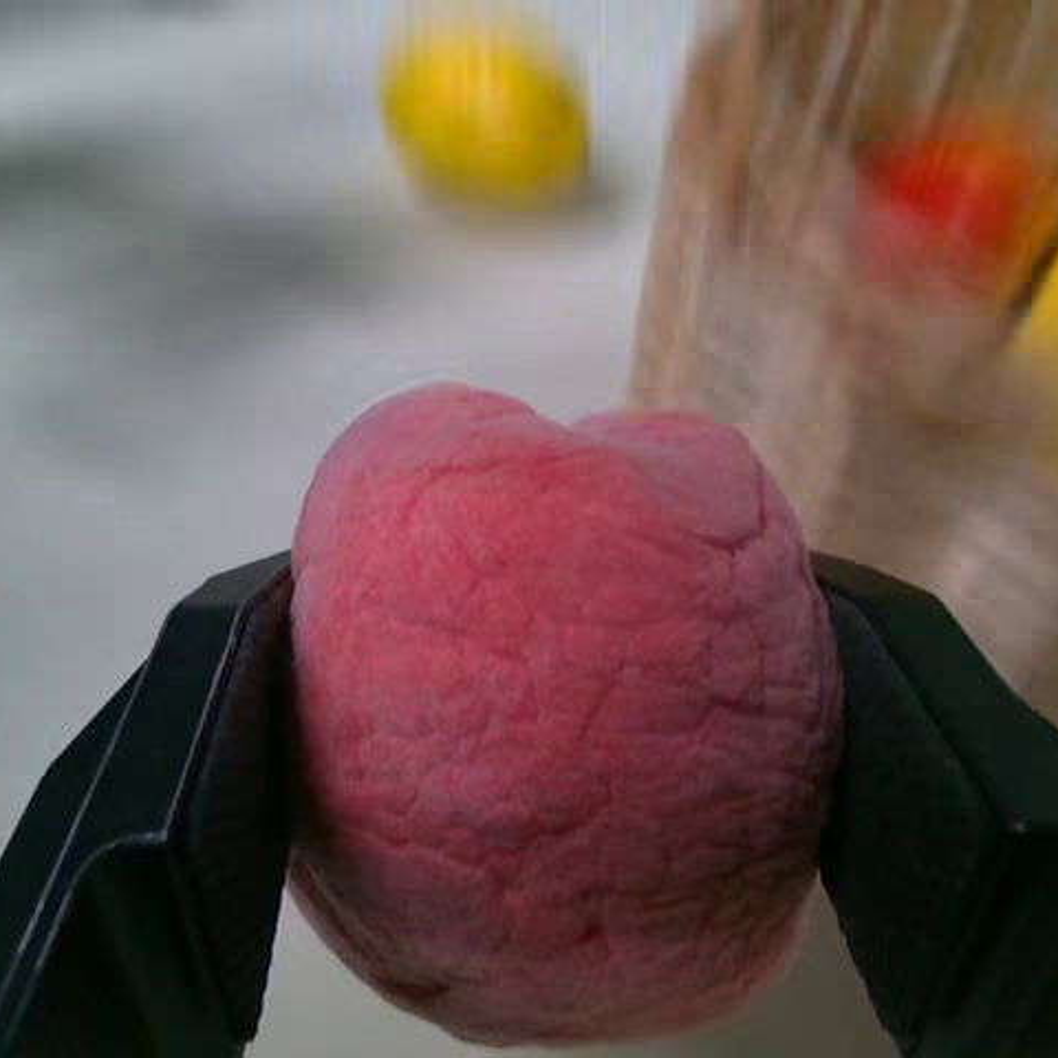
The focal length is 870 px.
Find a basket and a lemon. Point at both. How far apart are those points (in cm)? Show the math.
Basket: at (880, 391), depth: about 11.9 cm
Lemon: at (483, 104), depth: about 27.3 cm
Gap across the image: about 12.5 cm
Depth gap = 27.3 - 11.9 = 15.4 cm
Total distance = sqrt(gap across the image^2 + depth gap^2) = sqrt(12.5^2 + 15.4^2) = 19.8 cm
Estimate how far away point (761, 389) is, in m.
0.14
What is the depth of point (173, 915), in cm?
6.0
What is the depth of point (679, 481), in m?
0.08
